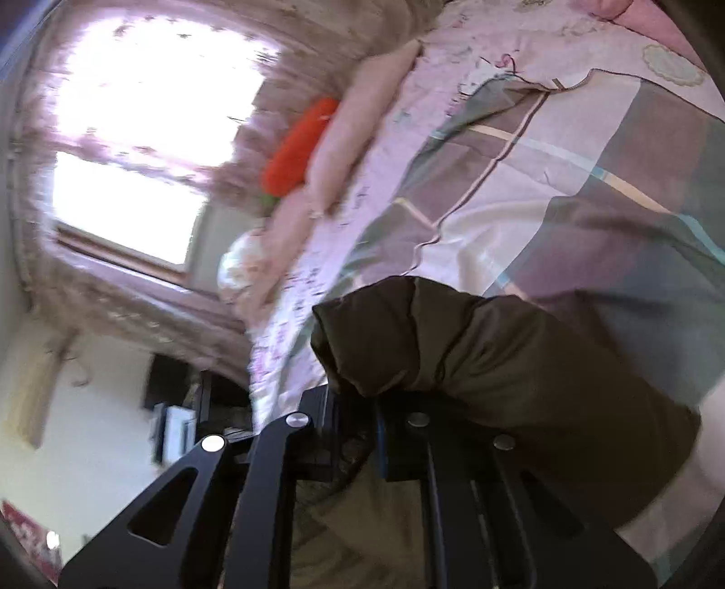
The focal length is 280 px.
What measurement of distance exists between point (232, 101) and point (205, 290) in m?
1.19

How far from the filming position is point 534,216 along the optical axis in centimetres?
27.0

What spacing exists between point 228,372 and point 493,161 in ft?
6.33

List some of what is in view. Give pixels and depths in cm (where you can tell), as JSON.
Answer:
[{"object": "bright curtained window", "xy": [136, 118]}, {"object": "bed cover", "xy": [567, 172], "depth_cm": 23.5}]

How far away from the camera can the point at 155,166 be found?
3.672ft

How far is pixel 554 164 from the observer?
253 millimetres

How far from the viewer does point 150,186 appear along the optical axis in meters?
1.24

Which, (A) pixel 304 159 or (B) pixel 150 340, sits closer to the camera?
(A) pixel 304 159

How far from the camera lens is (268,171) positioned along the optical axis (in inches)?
46.65

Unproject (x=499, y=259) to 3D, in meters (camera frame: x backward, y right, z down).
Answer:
(-0.300, 0.166, -0.046)

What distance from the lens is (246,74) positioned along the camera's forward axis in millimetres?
972

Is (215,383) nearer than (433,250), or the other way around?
(433,250)

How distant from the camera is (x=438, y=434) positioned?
6.4 centimetres

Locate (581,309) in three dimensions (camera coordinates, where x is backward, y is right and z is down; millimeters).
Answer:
(-189, 194, 9)

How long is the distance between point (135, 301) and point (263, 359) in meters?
1.08

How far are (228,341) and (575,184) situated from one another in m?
1.89

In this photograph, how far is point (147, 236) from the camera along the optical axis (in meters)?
1.40
